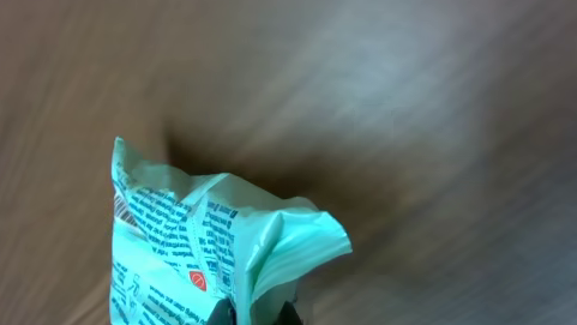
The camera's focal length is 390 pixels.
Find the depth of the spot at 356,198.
Depth: 0.162 m.
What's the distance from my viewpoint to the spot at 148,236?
Looks like 0.126 m.
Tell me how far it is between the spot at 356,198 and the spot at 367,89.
It comes to 0.044 m.
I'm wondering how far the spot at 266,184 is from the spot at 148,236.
0.063 m
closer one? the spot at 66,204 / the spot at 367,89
The spot at 367,89.
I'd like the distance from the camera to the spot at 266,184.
The spot at 266,184 sits about 0.174 m away.
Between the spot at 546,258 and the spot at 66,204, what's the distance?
Straight line: 0.236 m.
